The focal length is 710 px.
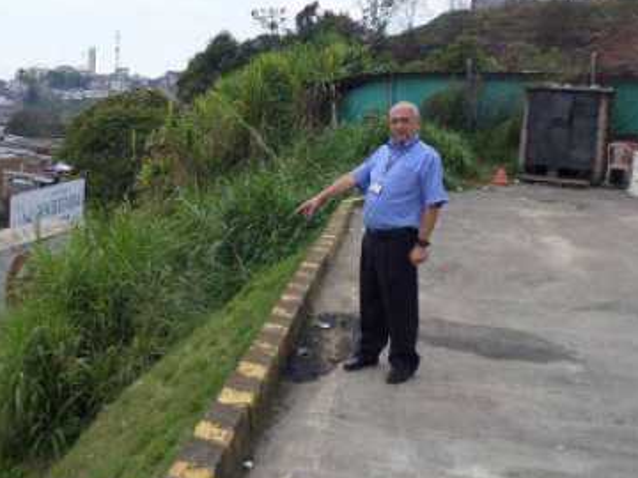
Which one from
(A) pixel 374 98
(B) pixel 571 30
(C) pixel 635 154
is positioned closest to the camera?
(C) pixel 635 154

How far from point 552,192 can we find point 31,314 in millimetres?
7473

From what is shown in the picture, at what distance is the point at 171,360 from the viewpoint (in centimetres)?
537

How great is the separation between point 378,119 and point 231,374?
25.7 feet

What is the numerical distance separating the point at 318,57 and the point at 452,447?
9.74 metres

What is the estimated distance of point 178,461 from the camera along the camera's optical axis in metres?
2.79

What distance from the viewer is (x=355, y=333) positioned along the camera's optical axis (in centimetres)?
451

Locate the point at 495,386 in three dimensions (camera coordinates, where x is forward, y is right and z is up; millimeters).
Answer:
(3896, 911, -763)

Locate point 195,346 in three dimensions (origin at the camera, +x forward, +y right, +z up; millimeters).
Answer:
(5250, -907, -780)

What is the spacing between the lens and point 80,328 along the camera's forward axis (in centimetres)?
640

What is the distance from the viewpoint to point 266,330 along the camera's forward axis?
4.13 metres

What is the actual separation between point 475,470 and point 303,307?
72.8 inches

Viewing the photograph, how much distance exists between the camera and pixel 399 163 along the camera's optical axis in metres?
3.72

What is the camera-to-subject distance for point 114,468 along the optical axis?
3979 millimetres

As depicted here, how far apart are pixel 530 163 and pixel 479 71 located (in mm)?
2202

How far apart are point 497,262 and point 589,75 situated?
7298 millimetres

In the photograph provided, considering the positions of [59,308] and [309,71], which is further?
[309,71]

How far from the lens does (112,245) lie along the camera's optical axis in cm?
678

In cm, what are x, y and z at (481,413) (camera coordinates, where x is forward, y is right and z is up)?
(358, 77, -83)

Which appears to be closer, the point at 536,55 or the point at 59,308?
the point at 59,308

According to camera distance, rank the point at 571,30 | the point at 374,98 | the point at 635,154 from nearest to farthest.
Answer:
the point at 635,154, the point at 374,98, the point at 571,30

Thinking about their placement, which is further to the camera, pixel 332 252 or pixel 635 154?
pixel 635 154

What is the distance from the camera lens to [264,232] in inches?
287
